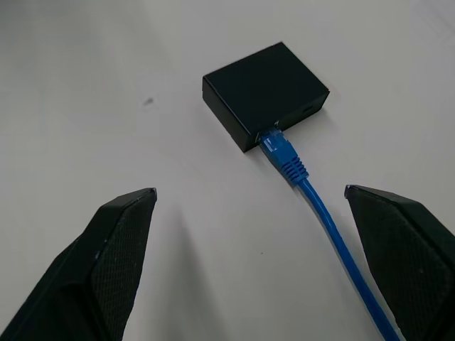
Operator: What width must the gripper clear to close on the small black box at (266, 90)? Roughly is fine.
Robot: Around 2 in.
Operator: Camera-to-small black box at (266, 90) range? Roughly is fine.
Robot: Around 6 in.
